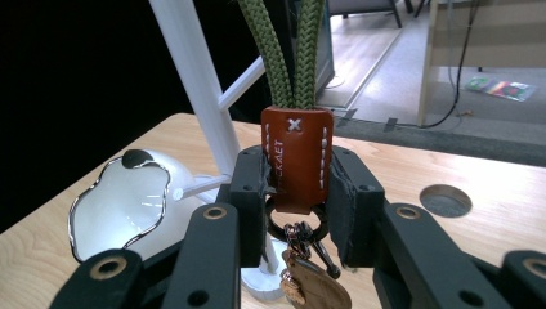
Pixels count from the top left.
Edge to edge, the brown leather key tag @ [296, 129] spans 0.019 meters.
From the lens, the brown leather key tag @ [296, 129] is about 0.083 meters away.
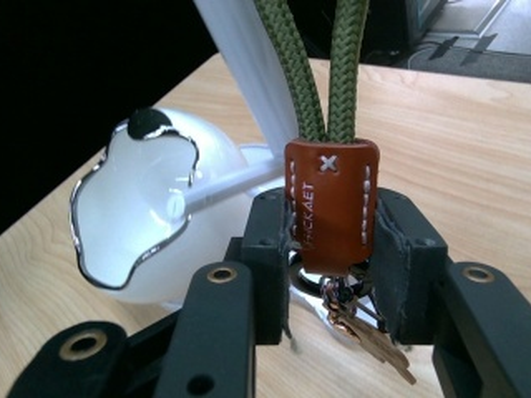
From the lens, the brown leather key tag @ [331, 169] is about 0.083 meters away.
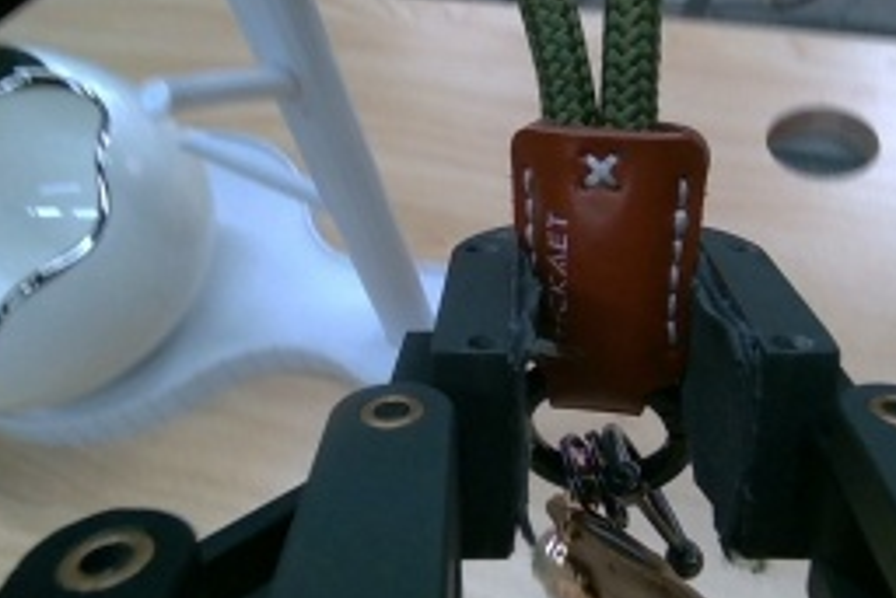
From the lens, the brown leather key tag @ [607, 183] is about 0.085 meters away.
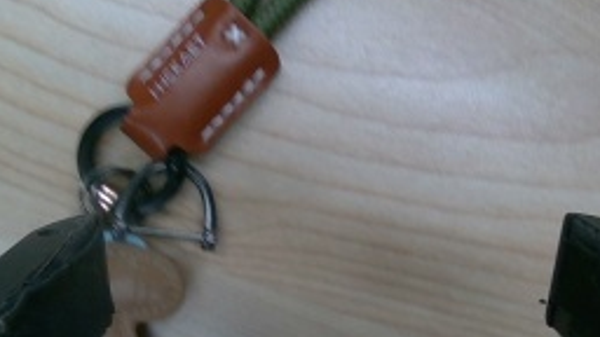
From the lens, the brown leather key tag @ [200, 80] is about 0.119 meters away.
